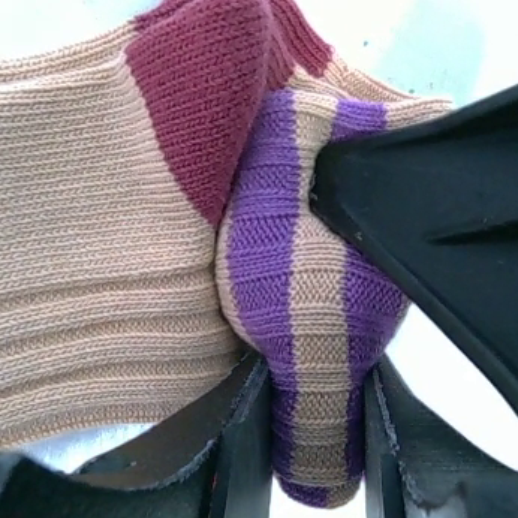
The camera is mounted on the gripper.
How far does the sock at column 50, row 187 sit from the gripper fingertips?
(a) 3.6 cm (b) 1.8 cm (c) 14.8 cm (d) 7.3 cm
d
